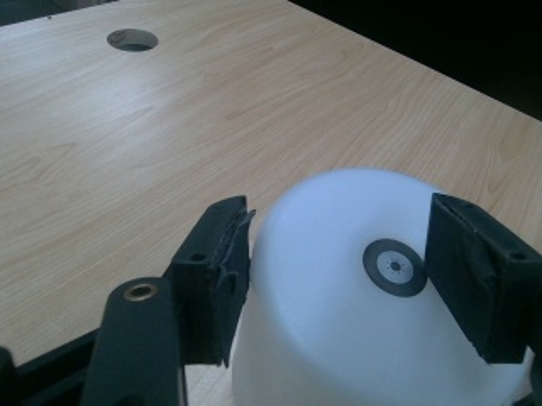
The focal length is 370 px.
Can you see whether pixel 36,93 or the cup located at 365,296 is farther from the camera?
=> Pixel 36,93 is the more distant one.
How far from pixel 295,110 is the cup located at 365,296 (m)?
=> Looks like 0.292 metres.
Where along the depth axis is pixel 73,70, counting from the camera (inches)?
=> Around 13.6 inches.
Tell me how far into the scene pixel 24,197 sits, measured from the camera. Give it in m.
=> About 0.248 metres.
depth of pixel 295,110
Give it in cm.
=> Depth: 35.3 centimetres.
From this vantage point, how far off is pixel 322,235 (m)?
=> Depth: 0.092 metres.
